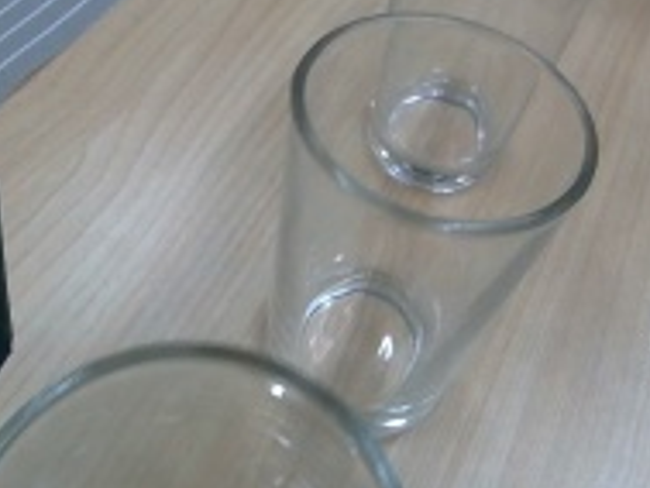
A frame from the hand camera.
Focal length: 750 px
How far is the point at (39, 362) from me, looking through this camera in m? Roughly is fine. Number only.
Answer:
0.23
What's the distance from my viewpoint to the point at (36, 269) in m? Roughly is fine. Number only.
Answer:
0.24
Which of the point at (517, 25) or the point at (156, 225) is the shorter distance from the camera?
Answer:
point at (517, 25)
